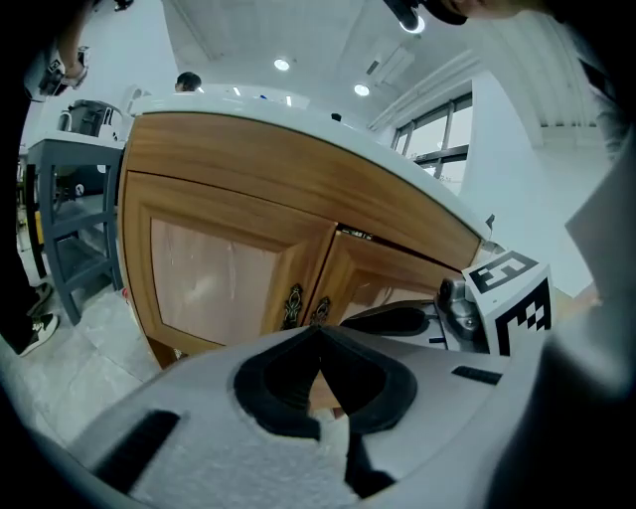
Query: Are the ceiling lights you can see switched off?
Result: No, they are lit.
Query: Depth check: which is nearer the camera, the surface at (x=316, y=191) or the surface at (x=280, y=314)? Use a full sentence.
Result: Of the surface at (x=280, y=314) and the surface at (x=316, y=191), the one nearer the lens is the surface at (x=316, y=191).
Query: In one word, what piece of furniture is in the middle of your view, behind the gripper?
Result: Cabinet
Query: How far away from the viewer does the surface at (x=393, y=202) sit? Use a full sentence.
Result: In camera coordinates, the surface at (x=393, y=202) has a depth of 153 millimeters.
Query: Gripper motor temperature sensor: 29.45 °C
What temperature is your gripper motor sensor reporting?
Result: My gripper motor temperature sensor reads 29.45 °C.
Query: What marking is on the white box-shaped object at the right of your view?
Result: Black-and-white square marker patterns
Query: Camera distance of the wooden cabinet seen at (x=230, y=268)? Use a full sentence.
Result: The distance from the camera to the wooden cabinet seen at (x=230, y=268) is 155 millimeters.
